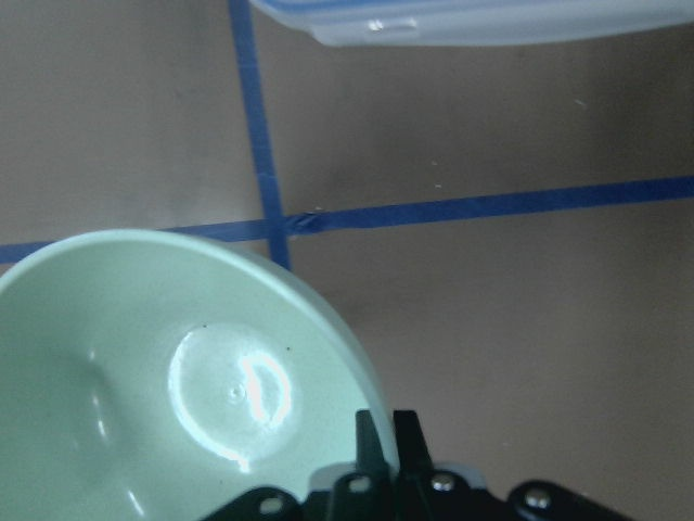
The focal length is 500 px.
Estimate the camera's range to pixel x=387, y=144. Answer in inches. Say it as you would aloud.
nine inches

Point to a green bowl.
x=164, y=380

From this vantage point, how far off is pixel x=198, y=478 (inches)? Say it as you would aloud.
eight inches

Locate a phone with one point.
phone not found

